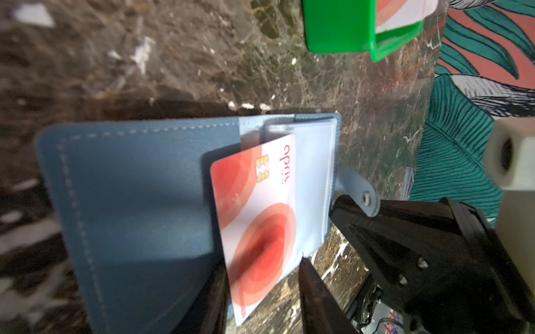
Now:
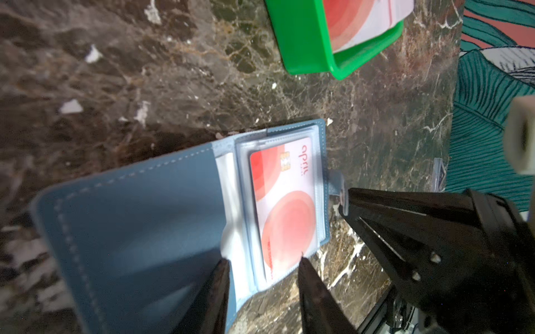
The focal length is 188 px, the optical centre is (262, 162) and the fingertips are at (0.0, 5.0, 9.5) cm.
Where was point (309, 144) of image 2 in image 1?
[328, 138]
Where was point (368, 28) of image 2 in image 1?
[404, 16]
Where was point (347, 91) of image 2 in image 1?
[354, 86]
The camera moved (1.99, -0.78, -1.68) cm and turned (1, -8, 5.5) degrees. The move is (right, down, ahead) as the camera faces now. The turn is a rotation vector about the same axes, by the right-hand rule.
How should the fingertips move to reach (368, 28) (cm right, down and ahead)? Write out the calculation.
In image 1: (404, 16)
Lens distortion: small
Corrected for the turn = (404, 16) rotated by (-1, 8, -5.5) degrees = (431, -12)
Disparity in x = 431 - 368 = 63 px
Pixels from centre = 431 - 262 = 169 px
Depth = (focal length × move right - pixels from centre × move ahead) / disparity = (188 × 1.99 - 169 × (-1.68)) / 63 = (374.12 - (-283.92)) / 63 = 658.04 / 63 = 10.4 cm
Right of the camera ≈ 5.9 cm
Down from the camera ≈ -7.0 cm
From the fingertips = (right, down, depth) - fingertips = (5.9, -7.0, 10.4) - (0.0, 5.0, 9.5) = (5.9, -12.0, 0.9) cm
Between the fingers? no
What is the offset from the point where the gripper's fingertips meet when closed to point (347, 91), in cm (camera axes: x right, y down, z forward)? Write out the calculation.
In image 1: (354, 86)
Lens distortion: small
Corrected for the turn = (354, 86) rotated by (-1, 8, -5.5) degrees = (380, 73)
Disparity in x = 380 - 347 = 33 px
Pixels from centre = 380 - 262 = 118 px
Depth = (focal length × move right - pixels from centre × move ahead) / disparity = (188 × 1.99 - 118 × (-1.68)) / 33 = (374.12 - (-198.24)) / 33 = 572.36 / 33 = 17.3 cm
Right of the camera ≈ 7.8 cm
Down from the camera ≈ -6.1 cm
From the fingertips = (right, down, depth) - fingertips = (7.8, -6.1, 17.3) - (0.0, 5.0, 9.5) = (7.8, -11.1, 7.8) cm
Between the fingers? no
